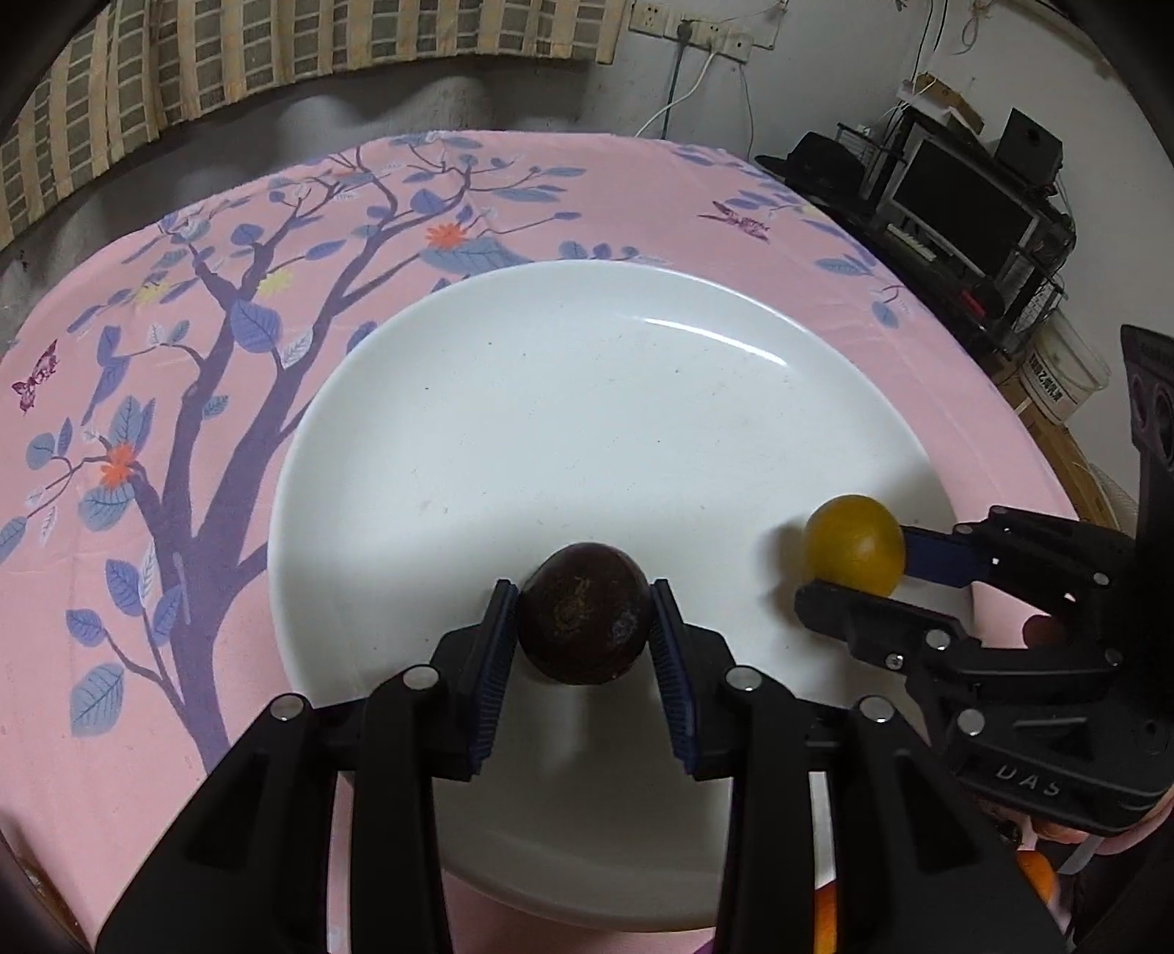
Work out how far the yellow fruit at (853, 545) is from the camera's viewpoint. [centimetres]

11.8

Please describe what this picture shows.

Two black mechanical grippers hold round, fruit-like objects, one dark and one yellow, over a white plate on a pink table covering with a tree design, with a computer monitor in the background.

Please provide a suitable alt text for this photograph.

Two black grippers hold a dark round object and a yellow round object at a white plate on a pink patterned table.

Does the width of the dark purple-brown fruit at (585, 621) exceed 1.7 cm?

yep

Pick the farther one: the dark purple-brown fruit at (585, 621) or the large white plate at (588, 412).

large white plate

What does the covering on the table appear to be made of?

It appears to be made of a printed fabric or a similar flexible sheet material.

If you measured straight from the large white plate at (588, 412) to the dark purple-brown fruit at (585, 621) with a ruler, what would you get, in centimetres?

9.6

